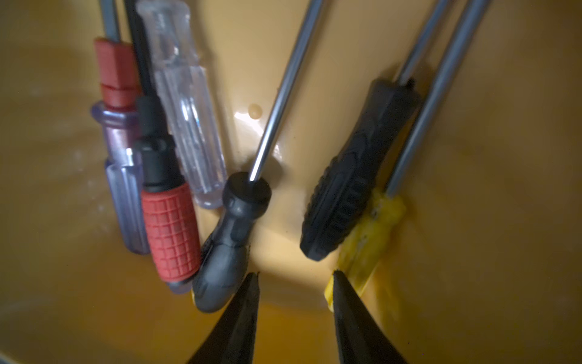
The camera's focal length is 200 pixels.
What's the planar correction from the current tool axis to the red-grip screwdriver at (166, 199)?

0.05 meters to the left; 0.04 meters up

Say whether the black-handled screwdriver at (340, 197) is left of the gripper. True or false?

False

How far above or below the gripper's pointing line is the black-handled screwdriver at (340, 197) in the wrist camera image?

0.04 meters up

